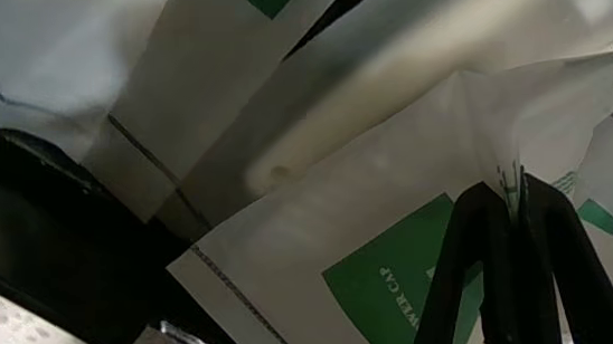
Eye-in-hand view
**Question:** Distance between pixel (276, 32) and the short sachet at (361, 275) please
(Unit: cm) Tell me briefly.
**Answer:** About 5.4 cm apart.

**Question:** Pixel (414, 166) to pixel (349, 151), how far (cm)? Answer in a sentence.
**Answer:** I'd say 1.3 cm.

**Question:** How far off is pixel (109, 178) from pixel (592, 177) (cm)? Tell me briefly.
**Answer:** Around 11.3 cm, point to point.

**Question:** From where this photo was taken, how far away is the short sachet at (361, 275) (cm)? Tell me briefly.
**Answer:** 14.5 cm from the camera.

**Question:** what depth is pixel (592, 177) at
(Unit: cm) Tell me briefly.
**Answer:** Depth: 16.7 cm.

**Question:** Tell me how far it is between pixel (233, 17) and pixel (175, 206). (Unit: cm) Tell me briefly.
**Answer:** Somewhere around 5.0 cm.

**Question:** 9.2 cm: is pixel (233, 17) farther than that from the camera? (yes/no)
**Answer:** Yes.

